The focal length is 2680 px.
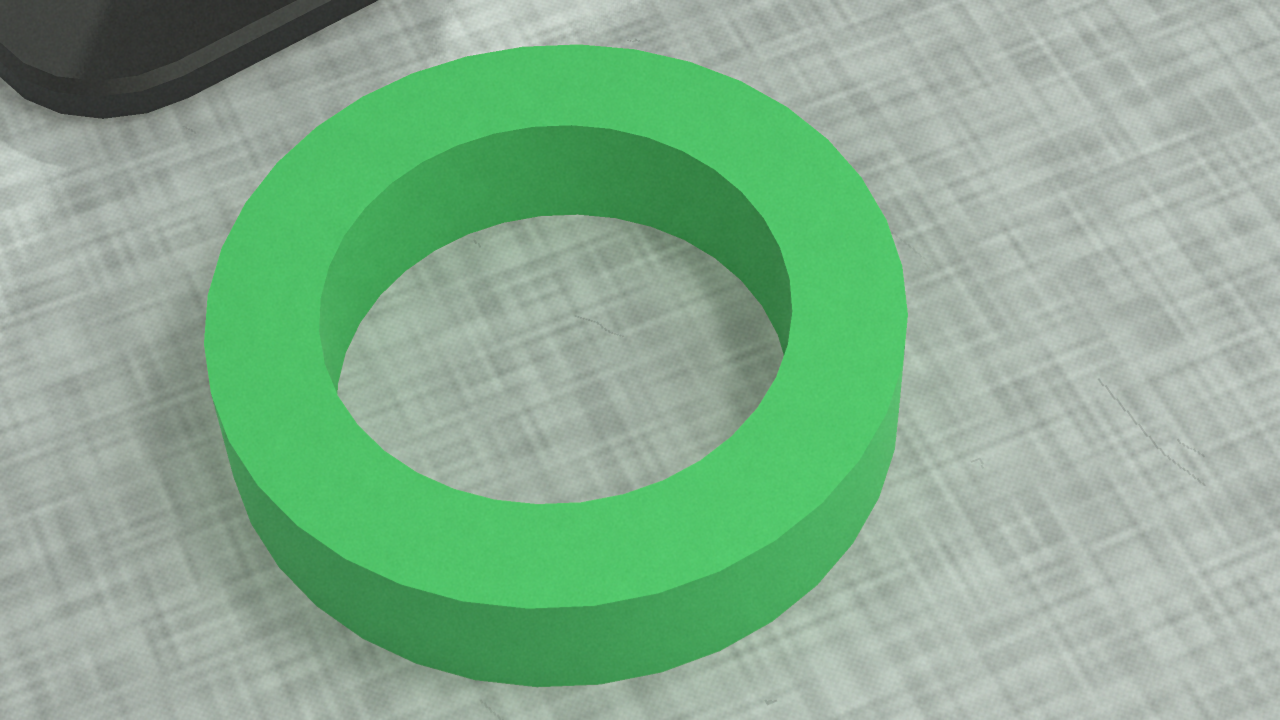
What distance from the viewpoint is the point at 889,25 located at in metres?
0.497

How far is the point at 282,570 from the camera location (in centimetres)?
43.1

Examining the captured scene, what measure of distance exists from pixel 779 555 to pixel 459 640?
50 millimetres

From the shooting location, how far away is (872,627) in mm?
422

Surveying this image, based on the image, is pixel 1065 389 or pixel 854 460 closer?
pixel 854 460

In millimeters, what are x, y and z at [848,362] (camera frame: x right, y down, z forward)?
(33, 0, 423)

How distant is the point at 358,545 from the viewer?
0.405m

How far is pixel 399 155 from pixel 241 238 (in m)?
0.030

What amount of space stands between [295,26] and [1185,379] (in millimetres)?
173

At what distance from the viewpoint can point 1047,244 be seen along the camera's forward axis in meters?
0.466

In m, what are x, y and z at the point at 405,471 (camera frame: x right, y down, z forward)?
(-0.036, 0.017, 0.413)

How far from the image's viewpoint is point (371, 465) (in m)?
0.413

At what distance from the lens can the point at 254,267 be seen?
43.7cm

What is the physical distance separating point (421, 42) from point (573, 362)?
0.079m

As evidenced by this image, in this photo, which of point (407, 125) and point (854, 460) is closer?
point (854, 460)

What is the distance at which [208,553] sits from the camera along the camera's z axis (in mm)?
433

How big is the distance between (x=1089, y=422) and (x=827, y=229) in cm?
5.4

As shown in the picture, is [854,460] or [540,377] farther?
[540,377]

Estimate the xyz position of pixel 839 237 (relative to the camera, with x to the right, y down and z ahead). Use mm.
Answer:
(33, -20, 437)

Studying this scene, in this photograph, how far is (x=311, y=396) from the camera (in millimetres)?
421

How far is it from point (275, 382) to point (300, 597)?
0.035m
